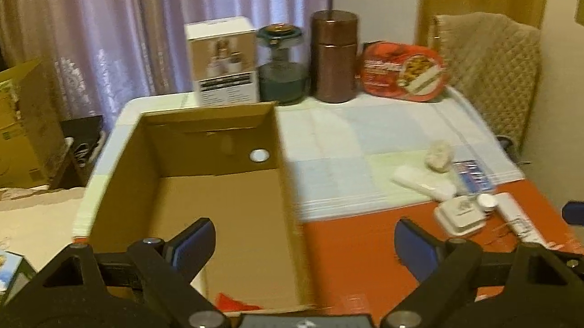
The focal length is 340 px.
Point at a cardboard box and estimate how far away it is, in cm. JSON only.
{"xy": [222, 46], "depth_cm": 62.1}
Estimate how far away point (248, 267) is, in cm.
40.2
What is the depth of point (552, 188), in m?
0.93
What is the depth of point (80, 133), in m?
1.41
